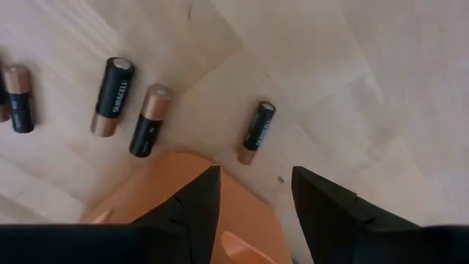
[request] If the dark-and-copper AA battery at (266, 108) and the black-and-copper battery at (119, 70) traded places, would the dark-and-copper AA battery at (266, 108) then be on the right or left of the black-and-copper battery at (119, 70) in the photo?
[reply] left
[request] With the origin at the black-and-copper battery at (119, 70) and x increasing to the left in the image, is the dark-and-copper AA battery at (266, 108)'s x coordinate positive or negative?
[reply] negative
